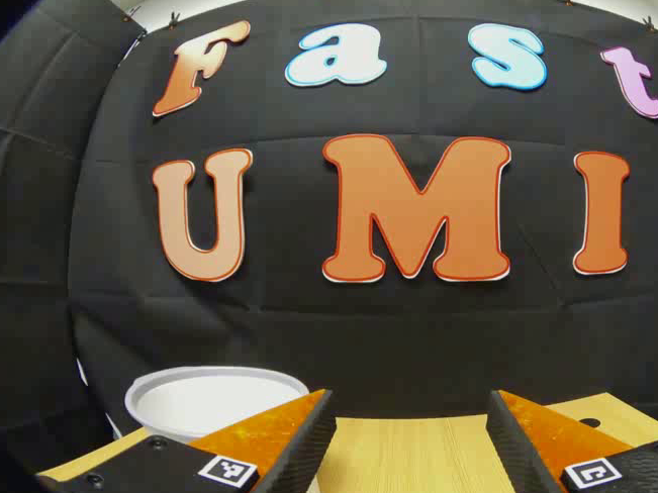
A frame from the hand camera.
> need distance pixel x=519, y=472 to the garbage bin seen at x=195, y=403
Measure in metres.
0.418
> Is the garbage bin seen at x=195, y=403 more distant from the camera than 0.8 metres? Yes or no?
No
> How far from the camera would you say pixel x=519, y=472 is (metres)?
0.063
